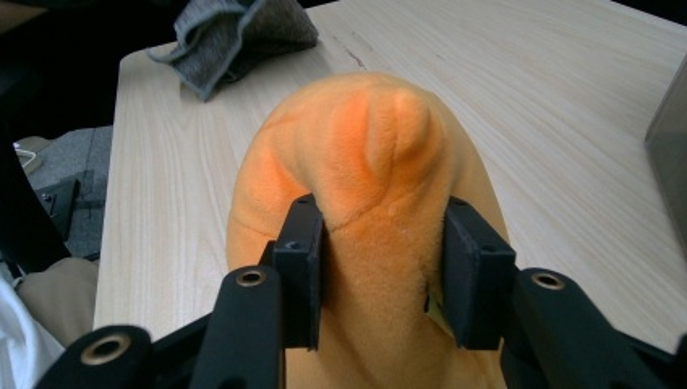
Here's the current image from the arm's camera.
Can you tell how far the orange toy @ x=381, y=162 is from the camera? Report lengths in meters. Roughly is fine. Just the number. 0.08
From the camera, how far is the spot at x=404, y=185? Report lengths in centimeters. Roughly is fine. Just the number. 8
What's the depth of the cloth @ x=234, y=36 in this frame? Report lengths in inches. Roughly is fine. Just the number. 14
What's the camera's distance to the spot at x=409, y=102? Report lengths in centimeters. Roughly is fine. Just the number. 8
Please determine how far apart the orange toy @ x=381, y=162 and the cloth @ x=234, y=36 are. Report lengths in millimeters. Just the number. 327
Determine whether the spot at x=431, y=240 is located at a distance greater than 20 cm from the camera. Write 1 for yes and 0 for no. 0
